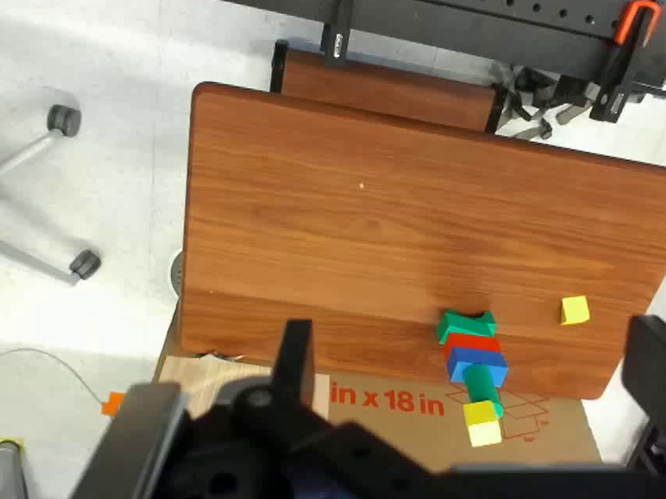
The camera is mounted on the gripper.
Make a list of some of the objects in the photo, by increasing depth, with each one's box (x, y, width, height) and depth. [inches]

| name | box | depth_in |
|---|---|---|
| orange clamp | [613, 0, 49, 46] | 20.3 |
| yellow cube | [463, 400, 39, 47] | 22.1 |
| green block | [463, 364, 41, 55] | 24.7 |
| blue block | [447, 347, 61, 41] | 25.2 |
| red block | [444, 333, 57, 28] | 26.5 |
| green block | [437, 310, 59, 34] | 28.4 |
| yellow cube | [561, 295, 29, 31] | 29.1 |

